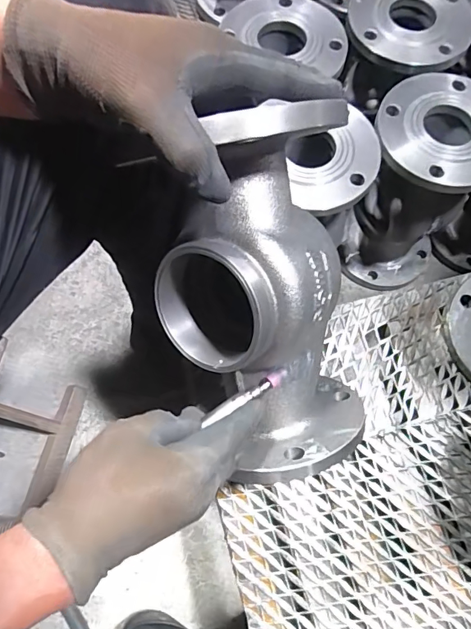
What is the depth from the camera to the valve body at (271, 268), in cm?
37.0
